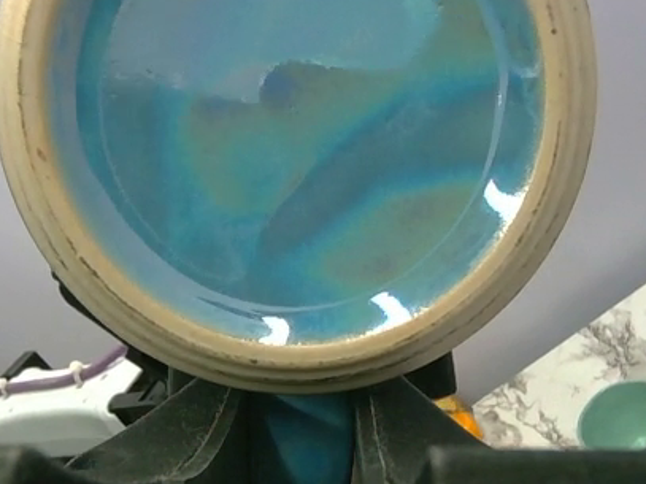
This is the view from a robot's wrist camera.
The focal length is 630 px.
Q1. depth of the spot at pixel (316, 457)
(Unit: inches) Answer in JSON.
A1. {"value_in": 4.2}

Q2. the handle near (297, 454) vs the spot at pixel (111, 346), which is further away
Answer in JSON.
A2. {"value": "spot at pixel (111, 346)"}

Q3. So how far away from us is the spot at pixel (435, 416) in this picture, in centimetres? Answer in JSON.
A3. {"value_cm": 8.9}

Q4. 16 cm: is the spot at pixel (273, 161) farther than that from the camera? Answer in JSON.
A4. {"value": false}

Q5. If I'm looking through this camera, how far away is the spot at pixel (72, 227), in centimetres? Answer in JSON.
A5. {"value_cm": 9.0}

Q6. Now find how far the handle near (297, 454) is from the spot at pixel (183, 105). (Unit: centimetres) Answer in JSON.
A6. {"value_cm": 6.0}

